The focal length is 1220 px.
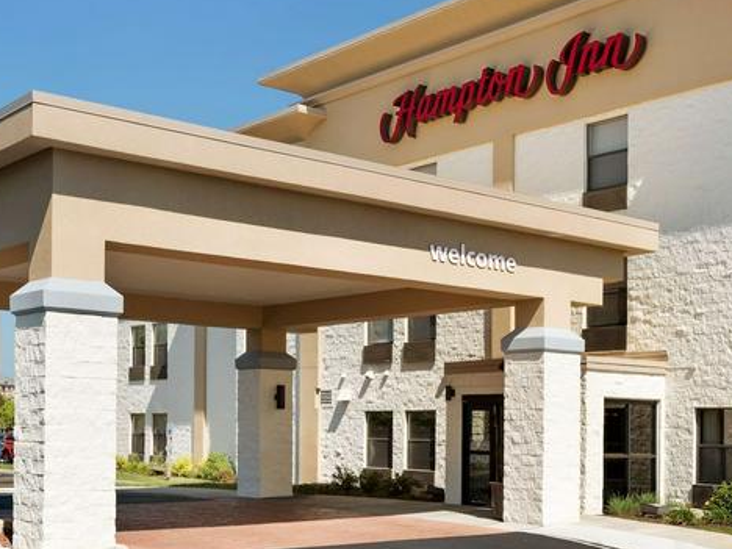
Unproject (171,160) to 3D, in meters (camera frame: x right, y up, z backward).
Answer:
(-2.69, 1.58, -17.01)

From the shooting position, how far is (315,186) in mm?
18790

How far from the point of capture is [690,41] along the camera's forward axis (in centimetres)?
2653

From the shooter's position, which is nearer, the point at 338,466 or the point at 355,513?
the point at 355,513

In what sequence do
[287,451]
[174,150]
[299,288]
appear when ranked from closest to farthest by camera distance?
[174,150] → [299,288] → [287,451]

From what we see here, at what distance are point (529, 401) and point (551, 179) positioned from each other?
8.27m

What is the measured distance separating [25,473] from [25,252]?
3.32m

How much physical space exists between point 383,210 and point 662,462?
10.1 meters

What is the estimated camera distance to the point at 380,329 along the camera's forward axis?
111 feet

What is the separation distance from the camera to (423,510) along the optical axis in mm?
26356

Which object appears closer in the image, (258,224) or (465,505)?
(258,224)

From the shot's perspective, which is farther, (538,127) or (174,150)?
(538,127)

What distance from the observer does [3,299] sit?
25493 mm

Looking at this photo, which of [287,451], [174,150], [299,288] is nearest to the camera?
[174,150]

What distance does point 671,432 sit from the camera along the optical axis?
26453mm

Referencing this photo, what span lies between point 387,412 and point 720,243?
11043 millimetres

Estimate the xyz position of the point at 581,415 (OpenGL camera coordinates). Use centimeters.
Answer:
(435, -285, -2460)

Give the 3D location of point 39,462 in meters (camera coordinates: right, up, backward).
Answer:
(-4.23, -2.44, -15.99)

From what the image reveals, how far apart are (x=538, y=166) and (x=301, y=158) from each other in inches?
484

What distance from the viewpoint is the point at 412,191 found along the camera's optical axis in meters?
20.3

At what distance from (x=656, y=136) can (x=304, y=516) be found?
37.4ft

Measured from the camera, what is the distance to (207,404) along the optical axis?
43815mm

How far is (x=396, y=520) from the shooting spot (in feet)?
77.7
